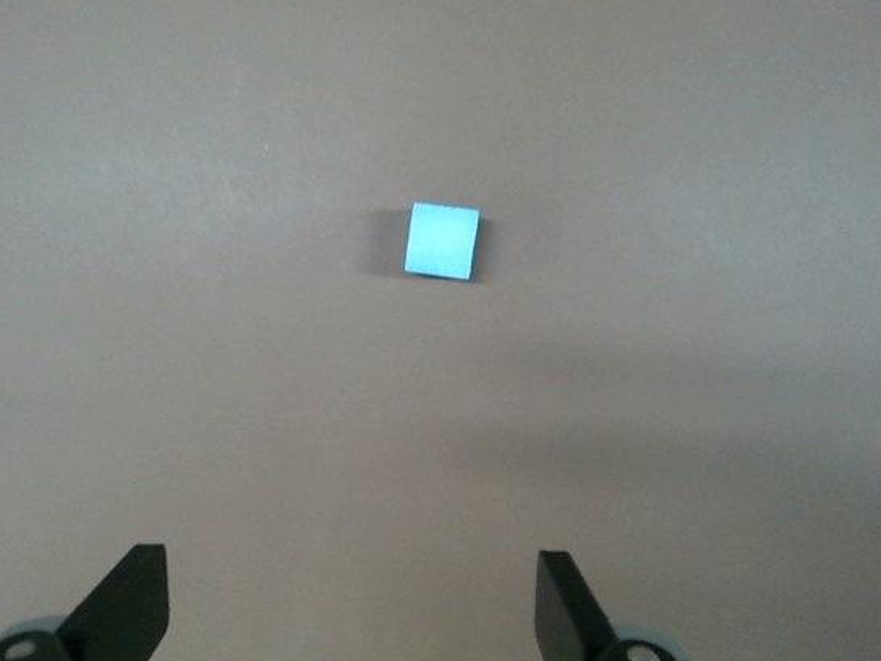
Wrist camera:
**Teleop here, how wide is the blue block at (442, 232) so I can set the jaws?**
I'd estimate 5.8 centimeters.

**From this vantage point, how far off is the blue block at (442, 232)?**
About 56.1 centimeters.

